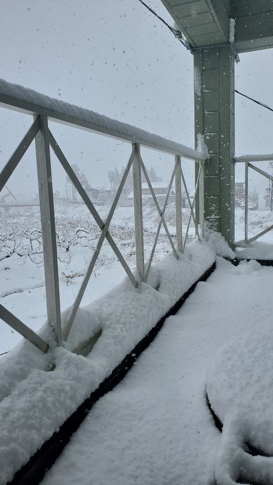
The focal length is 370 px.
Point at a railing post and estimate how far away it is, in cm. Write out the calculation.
Location: (49, 227)
Edges: (41, 116), (58, 345)
Size in pixels = √((58 - 41)² + (345 - 116)²) = 230 px
Actual size ≈ 90.7 cm
Depth = focal length · actual size / size in pixels = 370 · 90.7 / 230 = 145.9 cm
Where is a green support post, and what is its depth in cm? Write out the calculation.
Location: (217, 135)
Edges: (213, 47), (232, 247)
Size in pixels = √((232 - 213)² + (247 - 47)²) = 201 px
Actual size ≈ 192.1 cm
Depth = focal length · actual size / size in pixels = 370 · 192.1 / 201 = 353.6 cm
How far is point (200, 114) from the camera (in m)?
3.58
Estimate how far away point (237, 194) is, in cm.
373.7
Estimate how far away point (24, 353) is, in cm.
138.2
